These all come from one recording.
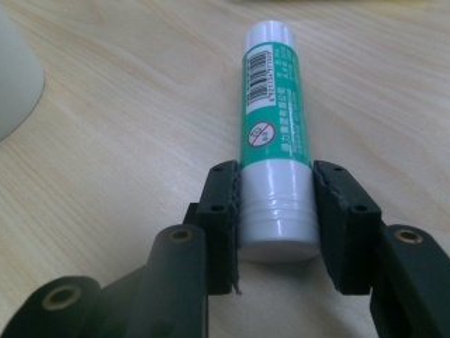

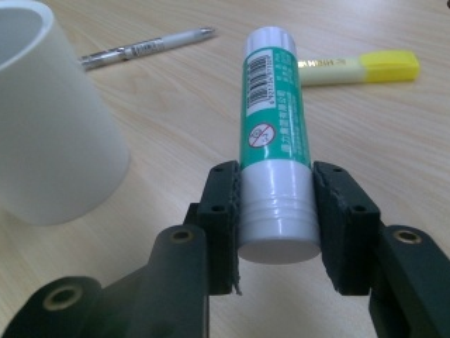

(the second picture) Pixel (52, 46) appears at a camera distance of 143 millimeters.
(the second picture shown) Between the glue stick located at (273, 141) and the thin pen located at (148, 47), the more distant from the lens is the thin pen.
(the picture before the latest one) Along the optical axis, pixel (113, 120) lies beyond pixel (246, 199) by 52 millimeters.
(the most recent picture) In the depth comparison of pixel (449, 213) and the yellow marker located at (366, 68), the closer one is pixel (449, 213).
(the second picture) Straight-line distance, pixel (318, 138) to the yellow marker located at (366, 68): 72 millimeters.
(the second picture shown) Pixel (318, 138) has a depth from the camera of 203 millimeters.
